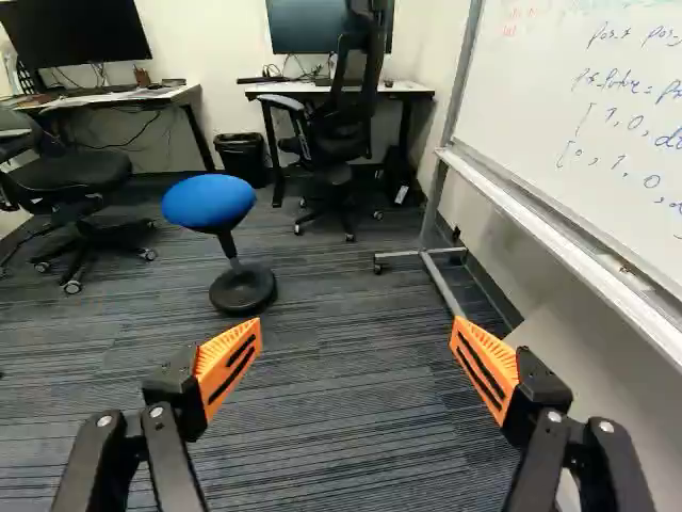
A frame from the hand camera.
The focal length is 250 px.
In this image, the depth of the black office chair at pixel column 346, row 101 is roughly 127.0 centimeters.
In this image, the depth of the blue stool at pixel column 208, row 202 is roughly 87.3 centimeters.
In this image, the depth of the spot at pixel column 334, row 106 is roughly 123.6 centimeters.
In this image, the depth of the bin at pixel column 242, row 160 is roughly 207.7 centimeters.
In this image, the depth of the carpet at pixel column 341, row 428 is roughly 88.0 centimeters.
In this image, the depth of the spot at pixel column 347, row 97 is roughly 126.2 centimeters.
